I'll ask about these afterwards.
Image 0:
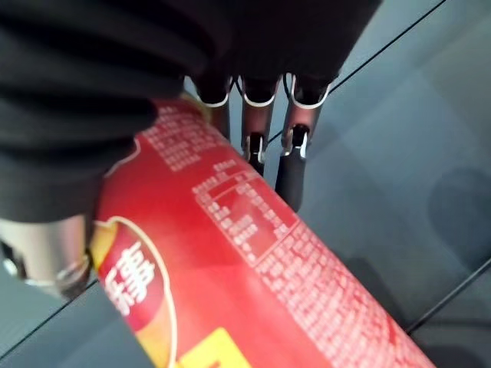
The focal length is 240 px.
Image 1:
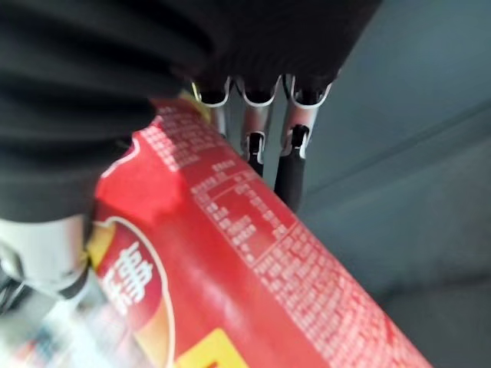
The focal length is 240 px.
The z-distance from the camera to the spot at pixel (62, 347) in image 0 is 258 millimetres.
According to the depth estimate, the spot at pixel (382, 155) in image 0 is 255 millimetres from the camera.
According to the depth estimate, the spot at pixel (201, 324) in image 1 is 61 millimetres from the camera.
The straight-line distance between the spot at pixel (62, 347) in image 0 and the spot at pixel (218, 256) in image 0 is 298 millimetres.
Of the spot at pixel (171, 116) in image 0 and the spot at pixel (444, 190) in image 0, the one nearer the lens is the spot at pixel (171, 116) in image 0.
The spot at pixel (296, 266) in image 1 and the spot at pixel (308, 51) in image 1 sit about 62 millimetres from each other.
